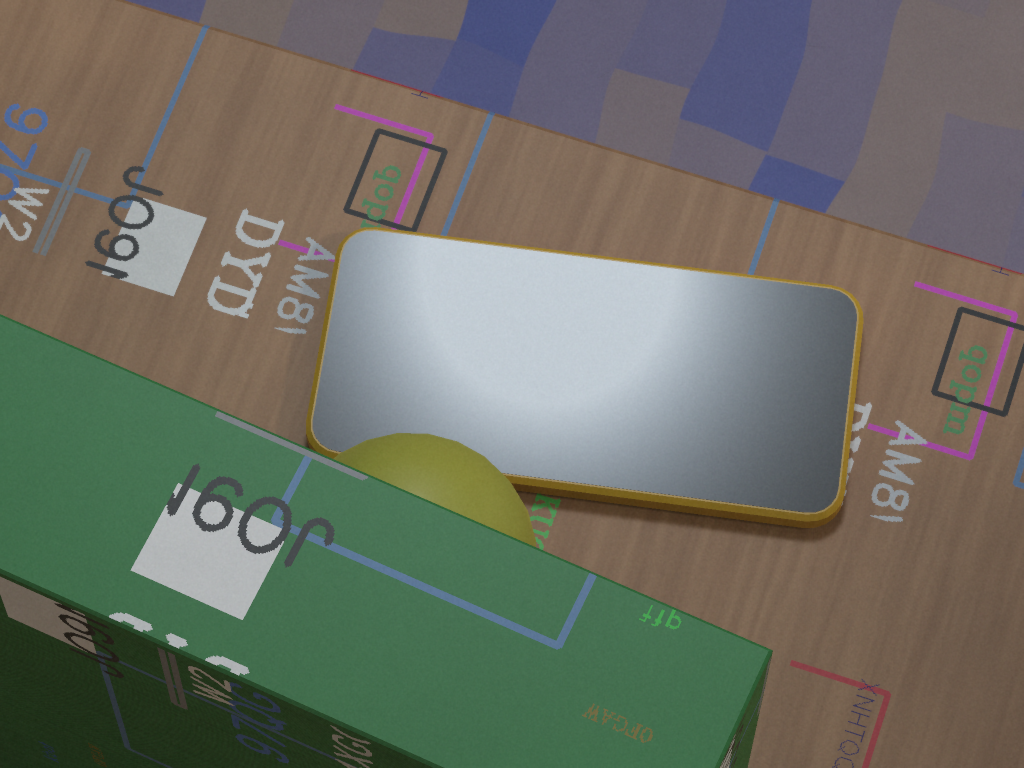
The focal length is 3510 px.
Input: Between the phone near x=595, y=373 and the surface at x=555, y=596, what's closest to the camera? Reply in plain English.
Output: Closer: the surface at x=555, y=596
Input: What depth does the camera see the surface at x=576, y=23 at in centimetres? Reply in plain English.
Output: Roughly 207.0 centimeters.
Input: which one closer to camera, the surface at x=213, y=735 or the surface at x=337, y=425? Reply in plain English.
Output: The surface at x=213, y=735 is closer to the camera.
Input: Work out how far the surface at x=662, y=490 is from the camera's viewpoint. Answer in centimetres. Reply in plain English.
Output: Somewhere near 98.2 centimeters.
Input: So how far away from us is the surface at x=193, y=272 in this picture in centimetres? Reply in plain English.
Output: Roughly 101.8 centimeters from the viewpoint.
